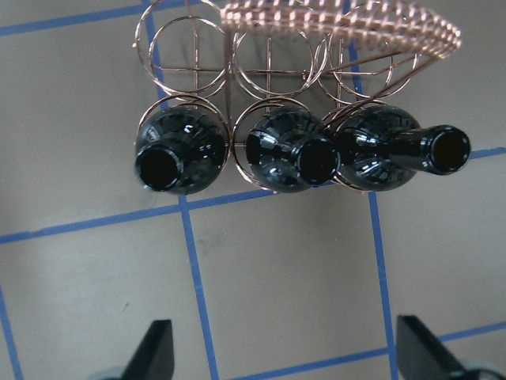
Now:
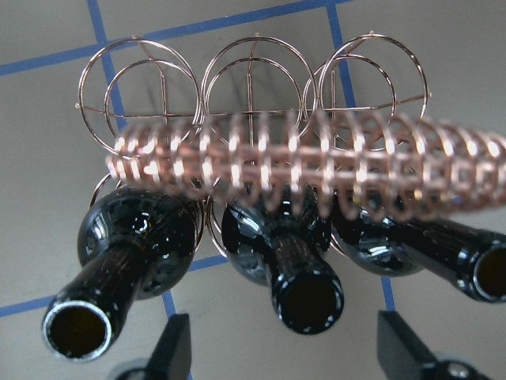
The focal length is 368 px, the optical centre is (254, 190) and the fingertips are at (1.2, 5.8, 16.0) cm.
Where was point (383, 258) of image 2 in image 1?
[374, 172]
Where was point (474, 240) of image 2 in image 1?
[430, 131]
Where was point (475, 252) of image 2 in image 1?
[431, 138]
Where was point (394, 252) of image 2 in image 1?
[382, 165]
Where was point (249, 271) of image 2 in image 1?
[269, 178]
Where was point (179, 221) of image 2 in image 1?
[214, 137]
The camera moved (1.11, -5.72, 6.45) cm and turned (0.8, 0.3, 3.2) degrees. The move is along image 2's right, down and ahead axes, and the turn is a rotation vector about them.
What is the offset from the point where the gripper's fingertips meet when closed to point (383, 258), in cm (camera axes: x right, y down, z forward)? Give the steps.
Match in image 1: (374, 172)
Lens distortion: small
Corrected for the turn = (374, 172) rotated by (-0.8, -0.3, -3.2) degrees = (371, 171)
Disparity in y = 171 - 258 = -87 px
Pixels from centre = 171 - 190 = -19 px
Depth = (focal length · move down - pixels from centre · move ahead) / disparity = (368 · (-5.72) - (-19) · 6.45) / (-87) = (-2104.96 - (-122.55)) / (-87) = -1982.41 / (-87) = 22.8 cm
Right of the camera = (x - centre x) · depth / focal length = (383 - 254) · 22.8 / 368 = 8.0 cm
Down from the camera = (y - centre y) · depth / focal length = (258 - 190) · 22.8 / 368 = 4.2 cm
From the fingertips = (right, down, depth) - fingertips = (8.0, 4.2, 22.8) - (1.2, 5.8, 16.0) = (6.8, -1.6, 6.8) cm
Would closing now pinch that exact spot? no
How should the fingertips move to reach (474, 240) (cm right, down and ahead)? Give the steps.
Match in image 1: (430, 131)
Lens distortion: small
Corrected for the turn = (430, 131) rotated by (-0.8, -0.3, -3.2) degrees = (424, 127)
Disparity in y = 127 - 240 = -113 px
Pixels from centre = 127 - 190 = -63 px
Depth = (focal length · move down - pixels from centre · move ahead) / disparity = (368 · (-5.72) - (-63) · 6.45) / (-113) = (-2104.96 - (-406.35)) / (-113) = -1698.61 / (-113) = 15.0 cm
Right of the camera = (x - centre x) · depth / focal length = (474 - 254) · 15.0 / 368 = 9.0 cm
Down from the camera = (y - centre y) · depth / focal length = (240 - 190) · 15.0 / 368 = 2.0 cm
From the fingertips = (right, down, depth) - fingertips = (9.0, 2.0, 15.0) - (1.2, 5.8, 16.0) = (7.8, -3.8, -1.0) cm
Would closing now pinch that exact spot? no
